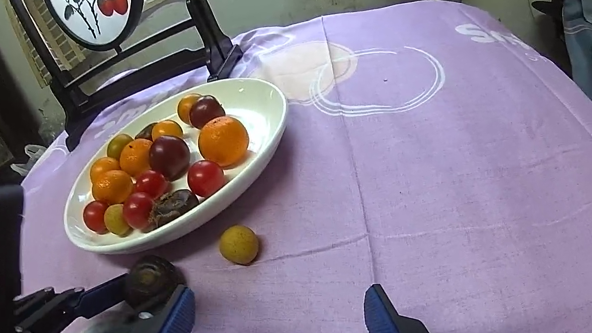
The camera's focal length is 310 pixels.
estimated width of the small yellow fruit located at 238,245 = 1 in
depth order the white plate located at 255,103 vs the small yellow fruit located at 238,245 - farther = the white plate
